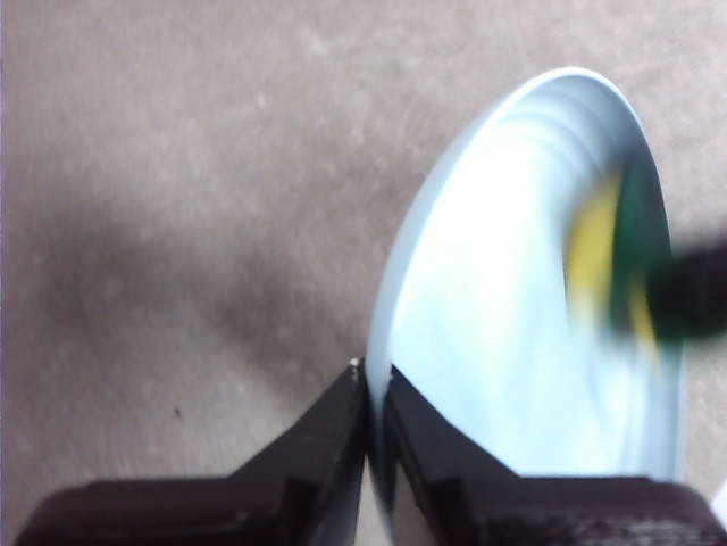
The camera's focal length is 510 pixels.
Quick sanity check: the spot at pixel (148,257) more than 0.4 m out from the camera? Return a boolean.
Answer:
False
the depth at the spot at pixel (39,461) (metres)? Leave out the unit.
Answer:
0.248
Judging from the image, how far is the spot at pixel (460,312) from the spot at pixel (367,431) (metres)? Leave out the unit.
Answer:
0.050
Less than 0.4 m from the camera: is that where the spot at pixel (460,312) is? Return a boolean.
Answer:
True
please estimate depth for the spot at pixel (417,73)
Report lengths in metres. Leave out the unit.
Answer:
0.434
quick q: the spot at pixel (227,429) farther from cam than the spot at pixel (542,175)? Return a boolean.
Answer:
True
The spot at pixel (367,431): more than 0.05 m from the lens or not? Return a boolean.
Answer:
True
